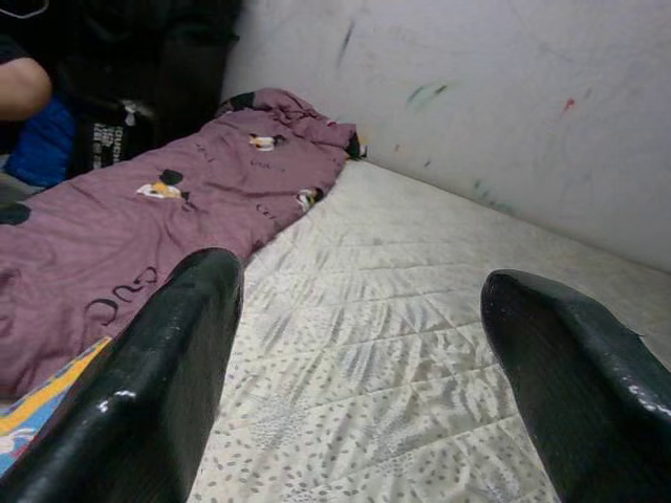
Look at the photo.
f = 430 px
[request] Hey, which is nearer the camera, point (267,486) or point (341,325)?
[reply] point (267,486)
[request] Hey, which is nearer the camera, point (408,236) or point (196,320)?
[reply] point (196,320)
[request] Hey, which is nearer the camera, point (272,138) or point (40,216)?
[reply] point (40,216)
